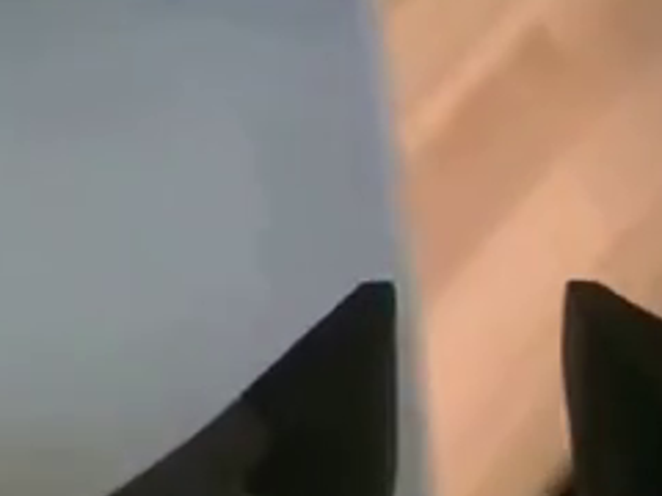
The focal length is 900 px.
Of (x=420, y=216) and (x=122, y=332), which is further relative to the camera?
(x=420, y=216)

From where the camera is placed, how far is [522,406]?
35.2 centimetres

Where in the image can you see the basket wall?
[340, 28]

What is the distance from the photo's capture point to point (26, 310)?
0.265 m

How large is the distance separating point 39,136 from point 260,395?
203 millimetres

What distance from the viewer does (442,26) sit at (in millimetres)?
325

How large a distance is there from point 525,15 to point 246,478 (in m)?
0.305

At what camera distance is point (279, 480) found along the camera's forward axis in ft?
0.216

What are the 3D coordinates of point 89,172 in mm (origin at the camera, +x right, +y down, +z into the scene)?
(-70, -22, 263)

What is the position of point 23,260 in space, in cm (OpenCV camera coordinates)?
(-8.8, 0.3, 26.3)

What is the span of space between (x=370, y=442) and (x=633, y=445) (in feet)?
0.079

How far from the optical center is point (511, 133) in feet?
1.112

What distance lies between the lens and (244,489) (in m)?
0.063

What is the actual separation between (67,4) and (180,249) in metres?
0.078

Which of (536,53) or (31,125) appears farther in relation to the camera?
(536,53)

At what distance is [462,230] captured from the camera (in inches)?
13.14

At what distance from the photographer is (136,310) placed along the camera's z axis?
10.73 inches

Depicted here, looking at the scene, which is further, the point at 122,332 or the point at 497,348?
the point at 497,348
